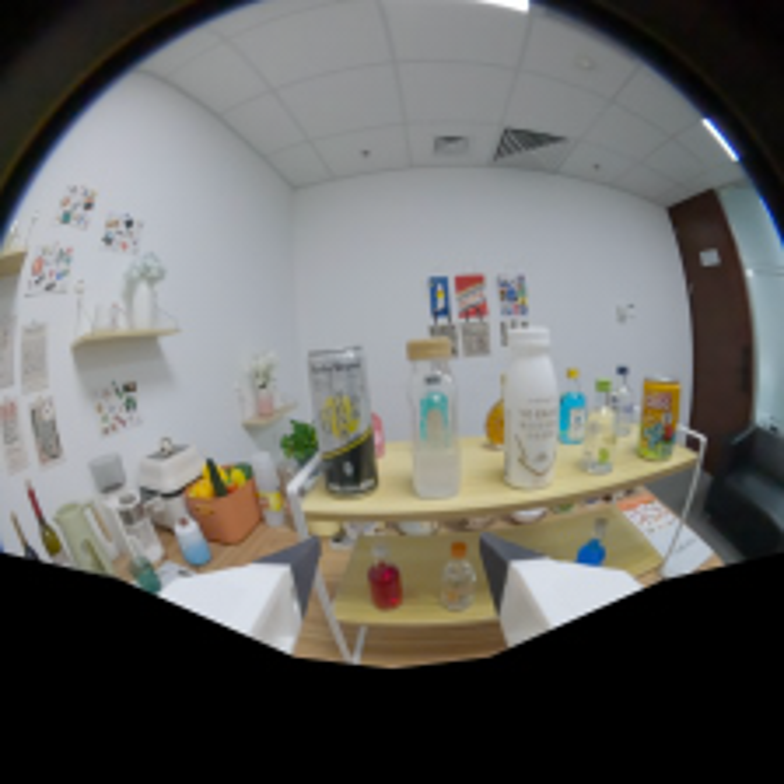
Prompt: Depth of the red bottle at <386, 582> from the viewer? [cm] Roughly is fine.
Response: 30 centimeters

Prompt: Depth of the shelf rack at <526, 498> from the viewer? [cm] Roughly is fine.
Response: 25 centimeters

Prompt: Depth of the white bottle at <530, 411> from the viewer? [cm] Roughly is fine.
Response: 25 centimeters

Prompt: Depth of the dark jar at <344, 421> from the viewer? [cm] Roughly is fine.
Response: 27 centimeters

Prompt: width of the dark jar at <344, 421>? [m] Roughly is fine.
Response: 0.05 meters

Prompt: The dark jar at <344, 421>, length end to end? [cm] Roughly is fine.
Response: 13 centimeters

